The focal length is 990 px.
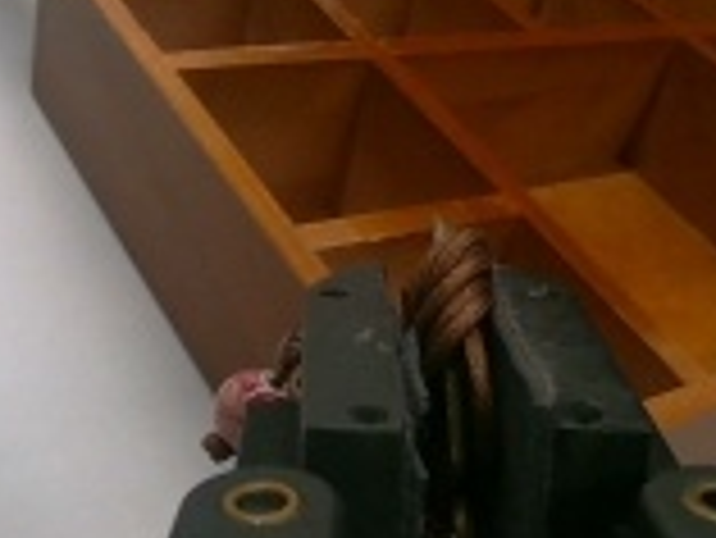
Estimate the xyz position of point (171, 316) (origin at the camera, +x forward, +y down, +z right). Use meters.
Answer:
(0.239, 0.012, -0.045)

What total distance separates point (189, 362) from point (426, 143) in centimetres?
7.9

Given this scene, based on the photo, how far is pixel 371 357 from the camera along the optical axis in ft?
0.301

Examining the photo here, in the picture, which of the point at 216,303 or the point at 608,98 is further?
the point at 608,98

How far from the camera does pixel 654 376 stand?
201 mm

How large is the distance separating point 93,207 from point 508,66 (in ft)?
0.412

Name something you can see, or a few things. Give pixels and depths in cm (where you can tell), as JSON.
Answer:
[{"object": "box", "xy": [134, 111], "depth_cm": 23.7}, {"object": "brown coiled bracelet", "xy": [453, 280]}]

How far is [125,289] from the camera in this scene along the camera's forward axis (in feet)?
0.806

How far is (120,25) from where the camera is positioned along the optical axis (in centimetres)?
23.8

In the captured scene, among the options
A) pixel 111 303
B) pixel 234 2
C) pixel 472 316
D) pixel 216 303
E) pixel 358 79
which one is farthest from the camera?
pixel 234 2

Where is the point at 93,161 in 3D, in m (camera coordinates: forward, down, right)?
(0.263, -0.028, -0.070)

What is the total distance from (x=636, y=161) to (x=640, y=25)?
0.050 metres

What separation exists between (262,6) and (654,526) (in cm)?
25.3

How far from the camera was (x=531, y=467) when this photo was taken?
0.081 metres

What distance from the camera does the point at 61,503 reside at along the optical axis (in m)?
0.194

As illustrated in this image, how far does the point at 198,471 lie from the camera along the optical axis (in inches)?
8.23

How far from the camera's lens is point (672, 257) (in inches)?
12.79

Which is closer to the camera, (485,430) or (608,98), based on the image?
(485,430)
